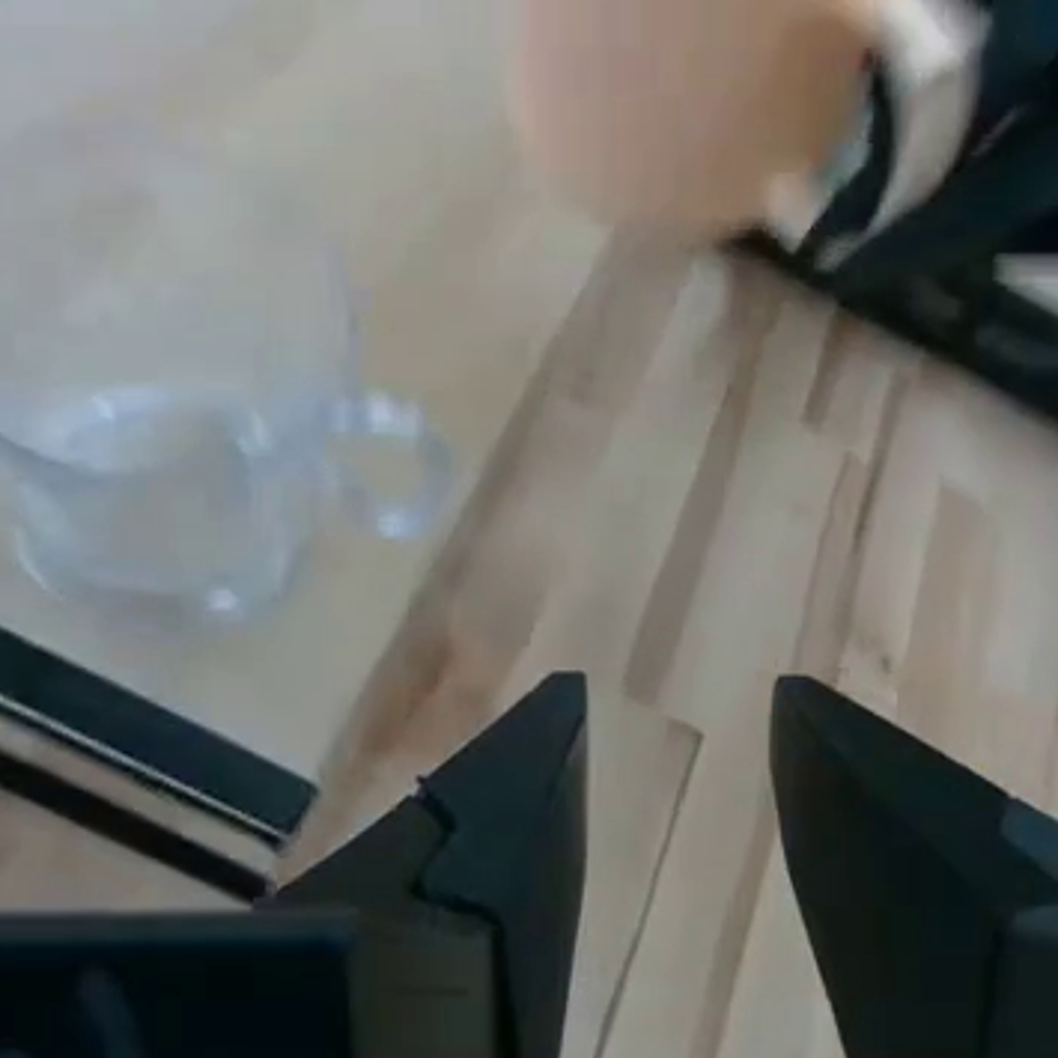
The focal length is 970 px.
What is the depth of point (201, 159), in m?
0.286
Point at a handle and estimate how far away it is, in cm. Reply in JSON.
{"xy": [371, 415], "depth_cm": 27.2}
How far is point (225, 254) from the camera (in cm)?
27.6
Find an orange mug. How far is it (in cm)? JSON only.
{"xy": [683, 99], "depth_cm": 19.1}
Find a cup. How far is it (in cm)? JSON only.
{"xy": [120, 302], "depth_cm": 26.0}
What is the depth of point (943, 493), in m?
0.533
